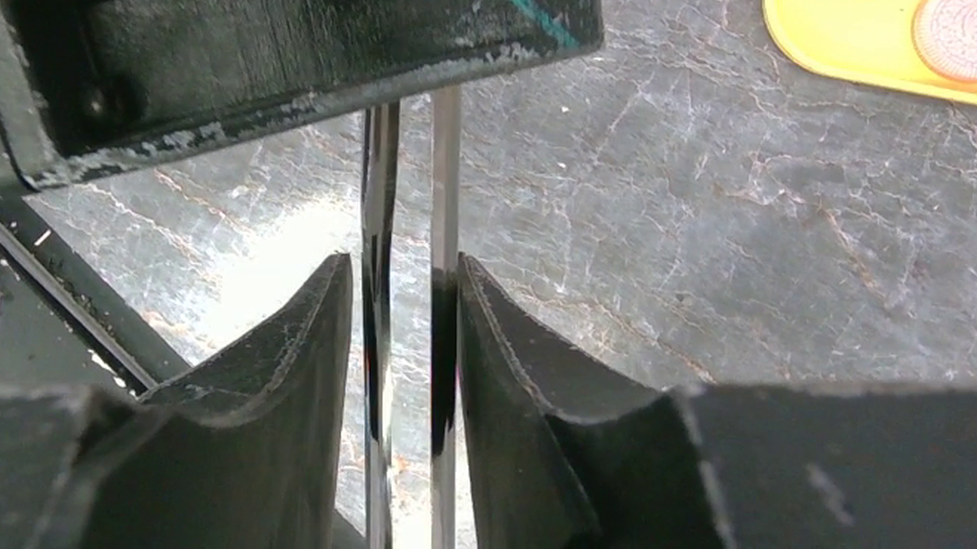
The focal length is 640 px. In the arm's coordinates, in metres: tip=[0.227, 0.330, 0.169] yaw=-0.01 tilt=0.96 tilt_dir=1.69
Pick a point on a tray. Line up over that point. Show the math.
Tray: pixel (845, 40)
Where the gripper would land: (464, 252)
Gap right in the image: about 0.166 m
Gap up in the image: about 0.090 m
Image right, in the arm's axes = (cos(yaw), sin(yaw)) = (cos(-0.01), sin(-0.01)) = (1.000, -0.010)
Image up, in the arm's axes = (-sin(yaw), cos(yaw)) = (0.010, 1.000)
Move = gap right * image right + gap up * image up = 0.166 * (1.000, -0.010) + 0.090 * (0.010, 1.000) = (0.167, 0.088) m
Goal = tip + move = (0.227, 0.330) + (0.167, 0.088) = (0.394, 0.418) m
Distance to move = sqrt(0.167^2 + 0.088^2) = 0.189 m
Already lined up (within 0.02 m)? 0.189 >= 0.02, so no
